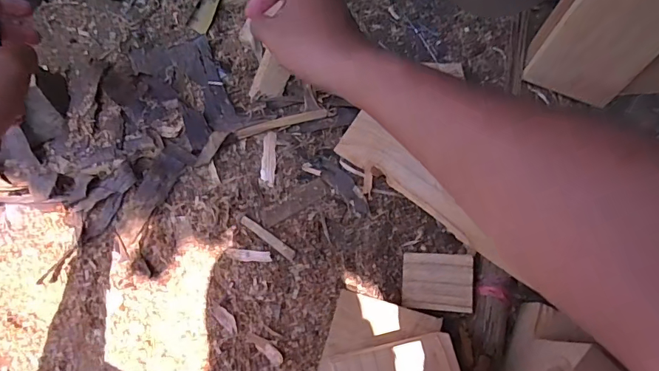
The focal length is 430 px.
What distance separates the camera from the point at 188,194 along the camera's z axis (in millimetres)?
600

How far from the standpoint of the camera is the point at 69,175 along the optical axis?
60.8cm

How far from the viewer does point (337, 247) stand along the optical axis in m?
0.575

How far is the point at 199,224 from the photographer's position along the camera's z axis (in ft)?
1.854

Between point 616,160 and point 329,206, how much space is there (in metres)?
0.406

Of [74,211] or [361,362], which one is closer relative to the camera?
[361,362]

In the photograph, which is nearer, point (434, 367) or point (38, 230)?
point (434, 367)

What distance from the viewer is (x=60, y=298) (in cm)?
60.3

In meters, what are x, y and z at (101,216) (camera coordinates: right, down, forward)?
(-0.321, 0.043, 0.612)

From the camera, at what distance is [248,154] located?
2.005 ft

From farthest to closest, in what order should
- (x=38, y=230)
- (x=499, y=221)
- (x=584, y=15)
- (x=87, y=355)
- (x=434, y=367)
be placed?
(x=38, y=230) > (x=87, y=355) > (x=584, y=15) > (x=434, y=367) > (x=499, y=221)

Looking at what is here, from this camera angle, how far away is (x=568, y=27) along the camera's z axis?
19.84 inches

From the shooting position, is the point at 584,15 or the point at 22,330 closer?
the point at 584,15

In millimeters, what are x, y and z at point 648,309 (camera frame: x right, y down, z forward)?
(120, 46, 163)

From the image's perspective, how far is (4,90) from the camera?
298 millimetres

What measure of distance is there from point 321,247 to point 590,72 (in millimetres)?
398

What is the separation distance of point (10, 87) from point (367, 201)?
0.386 meters

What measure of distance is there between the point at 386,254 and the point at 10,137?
21.89 inches

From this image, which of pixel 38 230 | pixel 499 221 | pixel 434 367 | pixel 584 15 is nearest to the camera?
pixel 499 221

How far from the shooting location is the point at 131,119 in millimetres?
607

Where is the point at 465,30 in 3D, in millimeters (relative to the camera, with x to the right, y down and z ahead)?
(191, -218, 611)

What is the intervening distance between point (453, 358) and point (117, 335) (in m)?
0.418

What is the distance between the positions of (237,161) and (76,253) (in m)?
0.257
